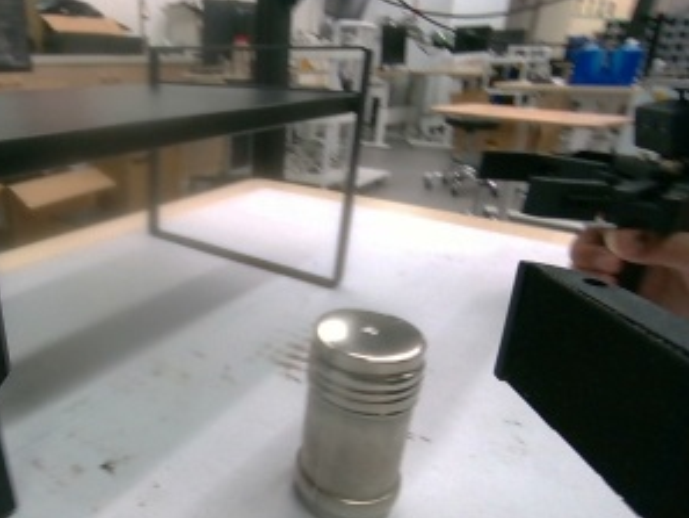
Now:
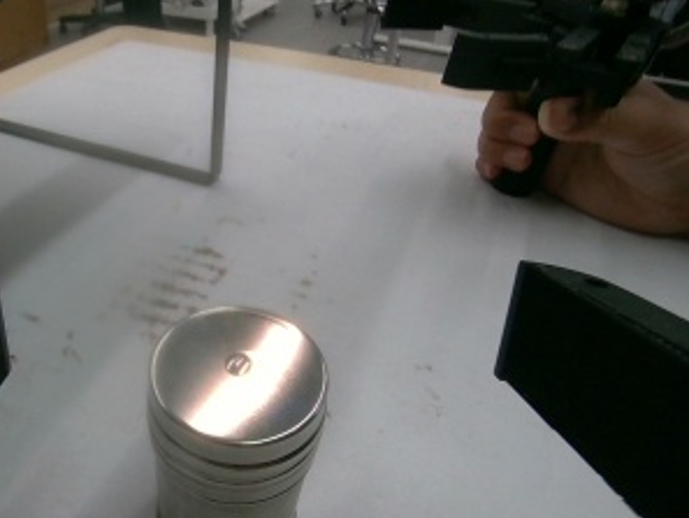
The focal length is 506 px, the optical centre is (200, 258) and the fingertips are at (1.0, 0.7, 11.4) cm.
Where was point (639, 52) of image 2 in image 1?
[682, 194]
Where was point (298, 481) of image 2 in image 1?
[405, 410]
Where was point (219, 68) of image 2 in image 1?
[346, 208]
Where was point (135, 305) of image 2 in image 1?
[275, 355]
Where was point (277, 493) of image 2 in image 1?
[391, 412]
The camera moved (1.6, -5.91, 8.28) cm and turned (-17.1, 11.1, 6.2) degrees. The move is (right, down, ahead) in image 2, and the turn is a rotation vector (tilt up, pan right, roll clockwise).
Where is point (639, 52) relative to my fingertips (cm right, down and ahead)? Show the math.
Match in image 1: (682, 194)
Lens distortion: small
With the camera's turn undone = (682, 194) rotated by (17.1, -11.1, -6.2) degrees = (540, 6)
Parallax in x = 540 - 639 = -99 px
Pixels from centre = 540 - 200 = 340 px
Depth = (focal length * move right - pixels from centre * move ahead) / parallax = (506 * 1.6 - 340 * 8.28) / (-99) = (809.6 - 2815.2) / (-99) = -2005.6 / (-99) = 20.3 cm
Right of the camera: about 17.8 cm
Down from the camera: about -8.4 cm
From the fingertips = (right, down, depth) - fingertips = (17.8, -8.4, 20.3) - (1.0, 0.7, 11.4) = (16.8, -9.1, 8.9) cm
Would the fingertips close on that exact spot? no
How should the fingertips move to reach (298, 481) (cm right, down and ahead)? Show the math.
Match in image 1: (405, 410)
Lens distortion: small
With the camera's turn undone = (405, 410) rotated by (17.1, -11.1, -6.2) degrees = (298, 235)
Parallax in y = 235 - 481 = -246 px
Pixels from centre = 235 - 258 = -23 px
Depth = (focal length * move down - pixels from centre * move ahead) / parallax = (506 * (-5.91) - (-23) * 8.28) / (-246) = (-2990.46 - (-190.44)) / (-246) = -2800.02 / (-246) = 11.4 cm
Right of the camera = (x - centre x) * depth / focal length = (298 - 200) * 11.4 / 506 = 2.2 cm
Down from the camera = (y - centre y) * depth / focal length = (481 - 258) * 11.4 / 506 = 5.0 cm
From the fingertips = (right, down, depth) - fingertips = (2.2, 5.0, 11.4) - (1.0, 0.7, 11.4) = (1.2, 4.3, 0.0) cm
Would the fingertips close on that exact spot? no
